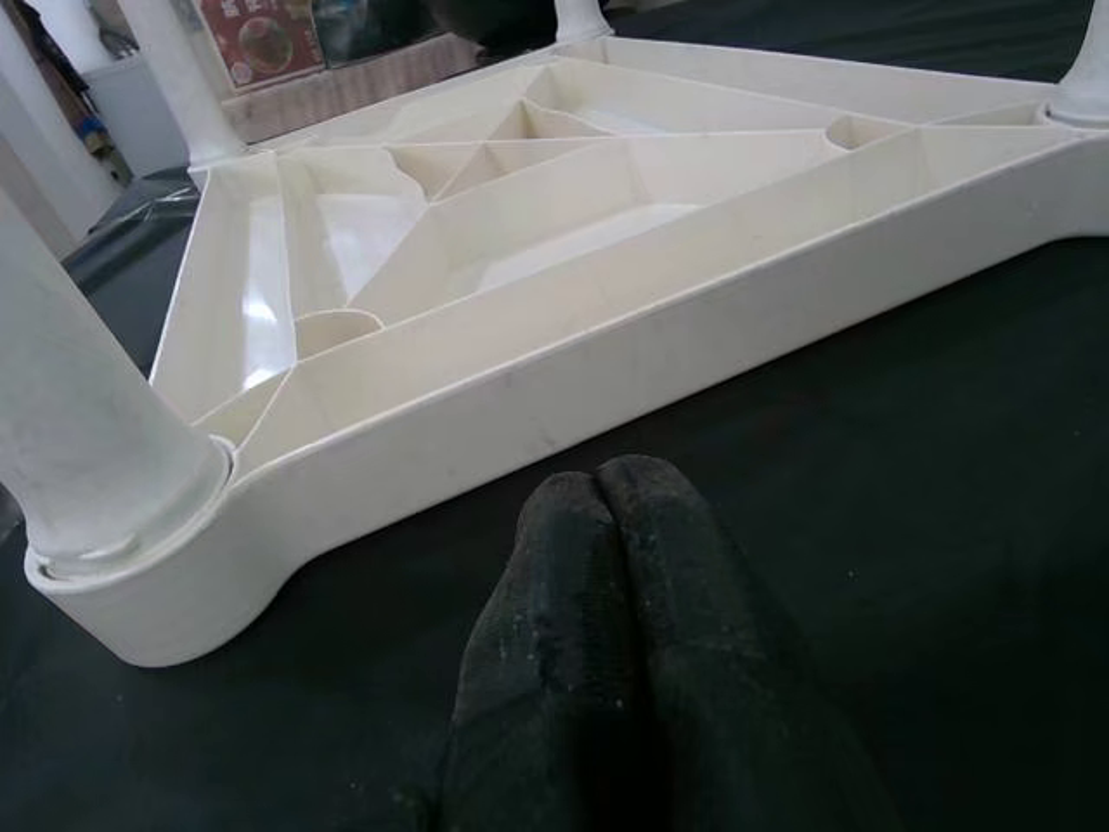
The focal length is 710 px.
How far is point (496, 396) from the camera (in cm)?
18.3
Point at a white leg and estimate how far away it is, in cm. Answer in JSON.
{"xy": [205, 129], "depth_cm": 54.5}
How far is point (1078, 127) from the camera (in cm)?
21.2
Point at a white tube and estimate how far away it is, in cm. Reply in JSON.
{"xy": [106, 472], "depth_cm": 15.5}
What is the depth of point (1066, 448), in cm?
16.5
